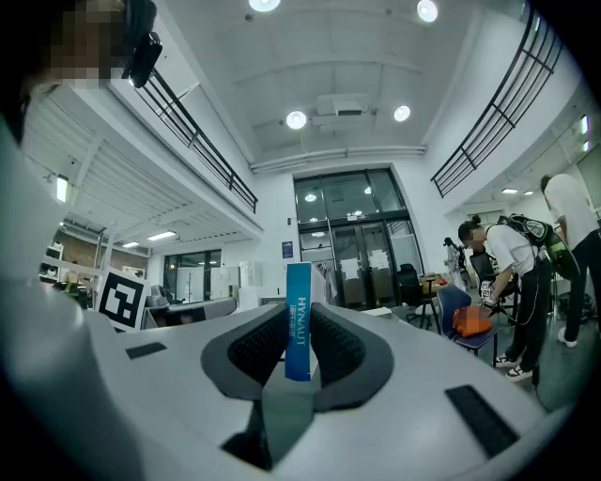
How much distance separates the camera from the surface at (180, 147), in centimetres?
Approximately 131.4 centimetres

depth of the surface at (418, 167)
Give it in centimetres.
Approximately 360.4 centimetres

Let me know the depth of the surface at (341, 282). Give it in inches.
Approximately 136.1 inches

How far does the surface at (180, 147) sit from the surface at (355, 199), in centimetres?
Approximately 417.9 centimetres

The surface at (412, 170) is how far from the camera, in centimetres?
Approximately 361.6 centimetres

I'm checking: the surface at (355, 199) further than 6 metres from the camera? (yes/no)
No

